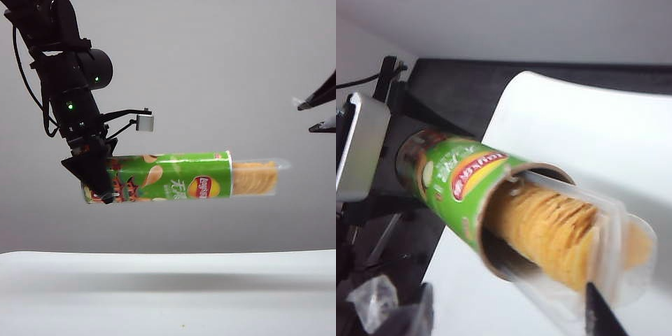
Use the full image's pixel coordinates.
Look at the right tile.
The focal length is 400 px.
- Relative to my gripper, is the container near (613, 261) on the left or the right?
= right
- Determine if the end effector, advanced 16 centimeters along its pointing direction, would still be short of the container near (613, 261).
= Nope.
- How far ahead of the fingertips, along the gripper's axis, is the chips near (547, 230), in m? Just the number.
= 0.08
